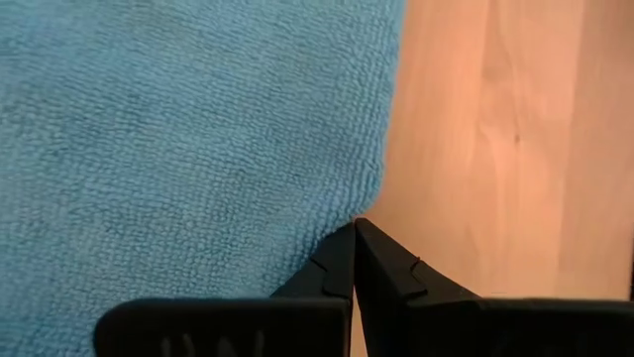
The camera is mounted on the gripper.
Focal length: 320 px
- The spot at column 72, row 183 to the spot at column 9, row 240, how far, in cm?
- It comes to 2.1 cm.
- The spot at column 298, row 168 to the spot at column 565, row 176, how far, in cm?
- It comes to 9.2 cm.
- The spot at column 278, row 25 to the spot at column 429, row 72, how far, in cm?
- It comes to 5.0 cm.
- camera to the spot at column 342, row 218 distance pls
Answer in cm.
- That's 9.7 cm.
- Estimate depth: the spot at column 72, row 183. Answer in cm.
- Roughly 9.0 cm.
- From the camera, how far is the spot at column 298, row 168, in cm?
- It's about 10.2 cm away.
